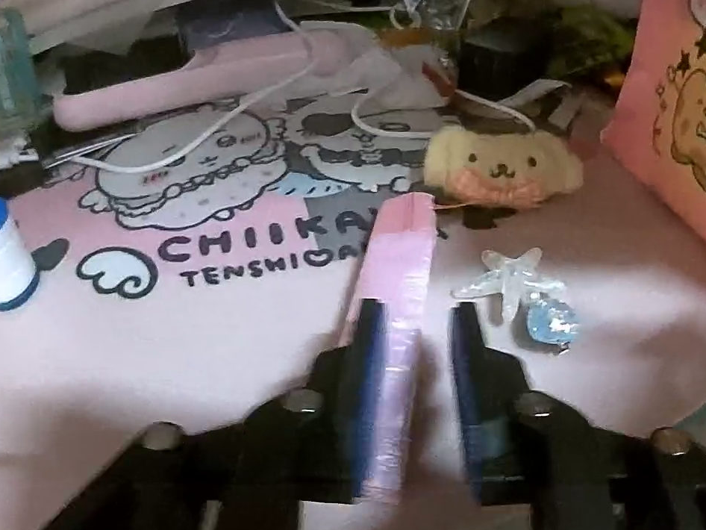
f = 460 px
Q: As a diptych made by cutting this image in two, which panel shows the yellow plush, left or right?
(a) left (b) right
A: b
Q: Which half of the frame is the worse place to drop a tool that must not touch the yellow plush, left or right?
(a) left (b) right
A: b
